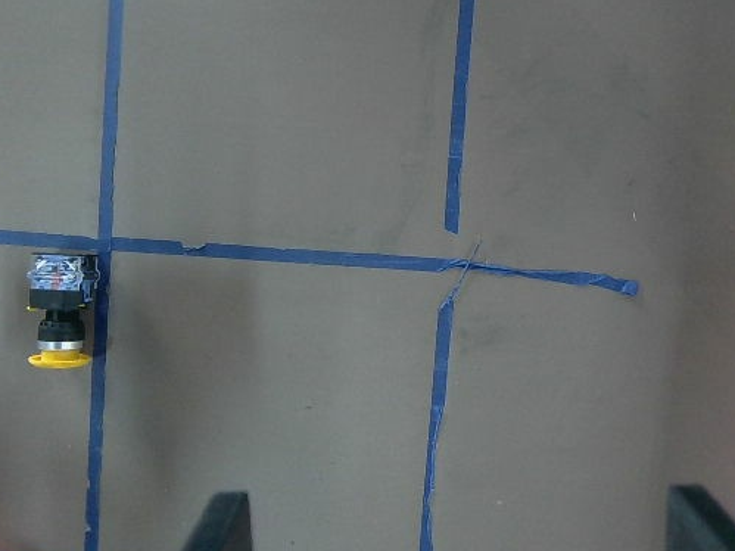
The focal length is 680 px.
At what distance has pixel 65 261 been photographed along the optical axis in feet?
1.52

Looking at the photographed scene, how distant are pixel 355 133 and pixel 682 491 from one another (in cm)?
37.4

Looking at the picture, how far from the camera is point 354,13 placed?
470mm

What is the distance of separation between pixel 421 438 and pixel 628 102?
27.6cm

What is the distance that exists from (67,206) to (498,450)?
0.35 metres

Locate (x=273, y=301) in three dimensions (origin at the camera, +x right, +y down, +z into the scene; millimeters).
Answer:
(-66, 18, 487)

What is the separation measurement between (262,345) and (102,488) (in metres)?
0.15

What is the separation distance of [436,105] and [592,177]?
0.12 metres

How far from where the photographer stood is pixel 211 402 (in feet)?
1.62

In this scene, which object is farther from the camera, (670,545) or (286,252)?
(286,252)

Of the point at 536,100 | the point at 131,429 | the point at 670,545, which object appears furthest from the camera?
the point at 131,429

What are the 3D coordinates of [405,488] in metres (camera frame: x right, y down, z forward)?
(0.027, 0.152, 0.491)

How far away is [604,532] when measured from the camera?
1.592ft

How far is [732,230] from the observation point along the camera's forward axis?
0.47 m

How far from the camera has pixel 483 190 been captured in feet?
1.55

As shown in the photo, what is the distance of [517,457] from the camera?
48.5 cm

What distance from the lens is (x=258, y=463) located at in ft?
1.62

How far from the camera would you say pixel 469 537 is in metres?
0.49

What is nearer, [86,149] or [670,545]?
[670,545]

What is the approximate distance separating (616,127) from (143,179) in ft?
1.09

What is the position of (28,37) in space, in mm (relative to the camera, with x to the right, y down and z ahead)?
(-235, -166, 483)

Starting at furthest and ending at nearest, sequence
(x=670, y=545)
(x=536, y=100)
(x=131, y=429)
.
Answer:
(x=131, y=429), (x=536, y=100), (x=670, y=545)
